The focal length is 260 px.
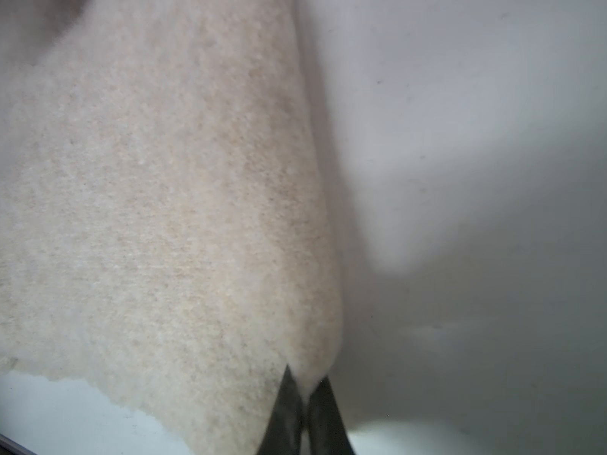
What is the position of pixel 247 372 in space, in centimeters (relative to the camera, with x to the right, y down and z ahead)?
(-2.1, 5.1, 9.6)

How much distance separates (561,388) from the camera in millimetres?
74

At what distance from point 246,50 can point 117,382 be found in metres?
0.150

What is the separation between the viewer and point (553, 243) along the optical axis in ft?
0.238

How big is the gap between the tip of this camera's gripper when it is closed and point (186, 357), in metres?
0.045

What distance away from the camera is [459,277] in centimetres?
8.2

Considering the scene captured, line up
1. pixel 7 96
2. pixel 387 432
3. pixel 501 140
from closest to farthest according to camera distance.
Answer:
pixel 501 140, pixel 387 432, pixel 7 96

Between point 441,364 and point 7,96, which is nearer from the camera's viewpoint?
point 441,364

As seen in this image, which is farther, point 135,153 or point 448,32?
point 135,153

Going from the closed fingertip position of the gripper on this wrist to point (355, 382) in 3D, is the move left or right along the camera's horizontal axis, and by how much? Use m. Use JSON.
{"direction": "right", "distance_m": 0.021}

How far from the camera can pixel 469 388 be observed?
84 mm

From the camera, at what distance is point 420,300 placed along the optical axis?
0.087m

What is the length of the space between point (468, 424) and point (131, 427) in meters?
0.163

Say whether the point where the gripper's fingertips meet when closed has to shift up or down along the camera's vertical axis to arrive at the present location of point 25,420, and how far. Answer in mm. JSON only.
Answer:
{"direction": "down", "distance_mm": 98}

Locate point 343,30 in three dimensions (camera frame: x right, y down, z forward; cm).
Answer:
(1.4, -6.4, 8.8)

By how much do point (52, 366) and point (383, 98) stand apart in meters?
0.218

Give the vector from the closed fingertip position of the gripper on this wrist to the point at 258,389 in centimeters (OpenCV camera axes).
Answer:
(-1.6, 0.7, 0.1)

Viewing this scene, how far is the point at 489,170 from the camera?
77 millimetres

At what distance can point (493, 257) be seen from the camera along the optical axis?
0.078 m

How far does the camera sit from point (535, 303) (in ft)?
0.247

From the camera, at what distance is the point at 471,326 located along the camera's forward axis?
0.082 m

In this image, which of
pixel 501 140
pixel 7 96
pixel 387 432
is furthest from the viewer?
pixel 7 96

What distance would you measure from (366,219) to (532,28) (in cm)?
6.6

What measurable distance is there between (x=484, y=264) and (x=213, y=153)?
92mm

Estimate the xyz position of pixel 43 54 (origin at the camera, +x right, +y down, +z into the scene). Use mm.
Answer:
(-121, -75, 116)

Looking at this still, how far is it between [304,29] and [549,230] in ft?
0.316
